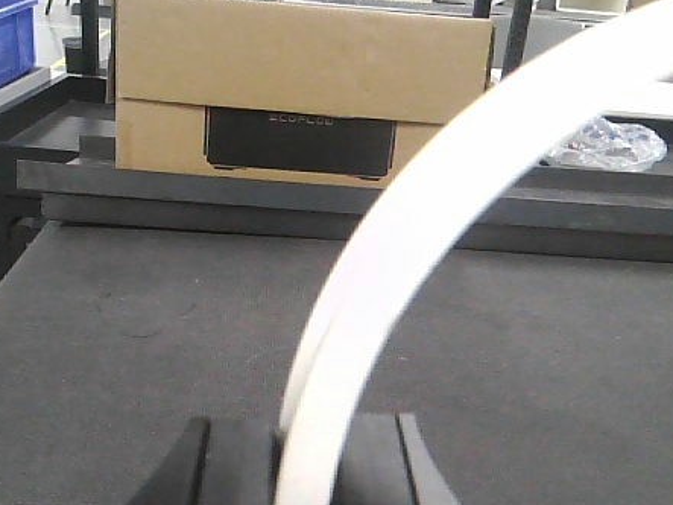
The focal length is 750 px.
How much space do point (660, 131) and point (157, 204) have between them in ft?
4.606

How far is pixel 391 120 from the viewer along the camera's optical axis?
963 millimetres

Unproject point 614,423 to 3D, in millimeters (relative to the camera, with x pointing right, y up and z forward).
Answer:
(245, -152, 686)

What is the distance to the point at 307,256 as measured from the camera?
3.079 ft

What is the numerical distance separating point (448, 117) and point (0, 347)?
0.592 meters

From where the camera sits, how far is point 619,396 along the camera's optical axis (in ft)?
2.386

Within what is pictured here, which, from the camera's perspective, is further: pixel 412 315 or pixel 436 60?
pixel 436 60

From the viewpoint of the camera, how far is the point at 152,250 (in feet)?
2.989

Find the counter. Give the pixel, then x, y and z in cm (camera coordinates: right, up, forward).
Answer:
(609, 379), at (26.6, -12.4, 75.5)

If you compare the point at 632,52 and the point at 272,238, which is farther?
the point at 272,238

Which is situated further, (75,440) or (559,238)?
(559,238)

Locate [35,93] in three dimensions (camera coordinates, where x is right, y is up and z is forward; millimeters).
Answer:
(-647, 342, 1580)

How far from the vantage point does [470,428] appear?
65.2 centimetres

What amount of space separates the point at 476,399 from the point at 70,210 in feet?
1.838

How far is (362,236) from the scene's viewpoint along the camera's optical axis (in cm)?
9.5

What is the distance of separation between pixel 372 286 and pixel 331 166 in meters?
0.890

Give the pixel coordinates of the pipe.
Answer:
[410, 212]

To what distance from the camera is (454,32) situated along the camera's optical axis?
928 mm

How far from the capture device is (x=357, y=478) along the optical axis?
92 millimetres
